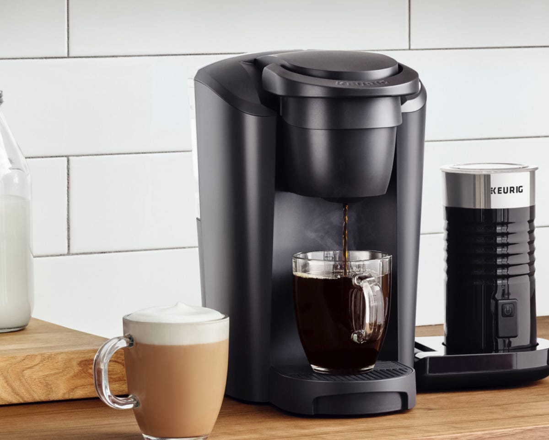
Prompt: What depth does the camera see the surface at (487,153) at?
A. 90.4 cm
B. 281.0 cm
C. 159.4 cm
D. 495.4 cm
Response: C

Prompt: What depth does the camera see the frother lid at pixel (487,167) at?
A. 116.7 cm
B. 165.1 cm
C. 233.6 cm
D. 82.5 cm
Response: A

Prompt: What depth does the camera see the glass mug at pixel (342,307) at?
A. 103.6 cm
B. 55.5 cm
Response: A

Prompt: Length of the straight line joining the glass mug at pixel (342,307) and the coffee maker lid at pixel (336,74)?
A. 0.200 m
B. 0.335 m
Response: A

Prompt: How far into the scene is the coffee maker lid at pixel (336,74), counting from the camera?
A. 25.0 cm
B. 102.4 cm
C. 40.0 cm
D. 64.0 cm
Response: B

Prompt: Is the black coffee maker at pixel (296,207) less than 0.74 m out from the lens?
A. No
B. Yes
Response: A

